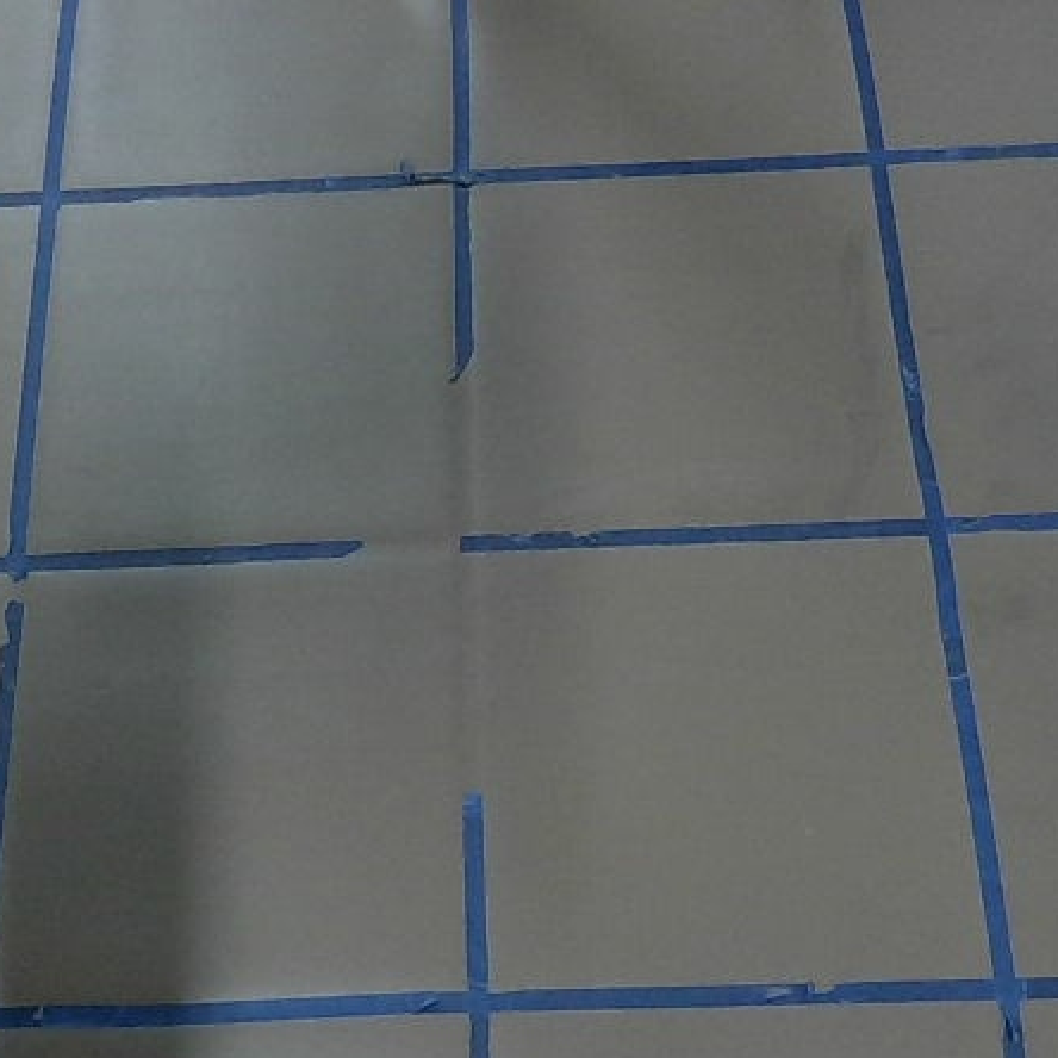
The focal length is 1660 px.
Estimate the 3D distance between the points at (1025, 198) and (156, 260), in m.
0.503
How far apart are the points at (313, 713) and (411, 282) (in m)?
0.263
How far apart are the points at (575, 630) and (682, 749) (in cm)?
8.3
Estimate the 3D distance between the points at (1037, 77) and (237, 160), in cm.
47.9
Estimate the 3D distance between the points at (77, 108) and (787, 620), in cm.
53.2
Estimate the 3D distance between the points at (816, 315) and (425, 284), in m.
0.221
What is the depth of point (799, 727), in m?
0.833
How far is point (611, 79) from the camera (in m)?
1.002
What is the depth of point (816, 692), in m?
0.838
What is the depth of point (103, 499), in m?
0.908
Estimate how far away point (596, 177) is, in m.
0.979
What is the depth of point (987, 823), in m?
0.808
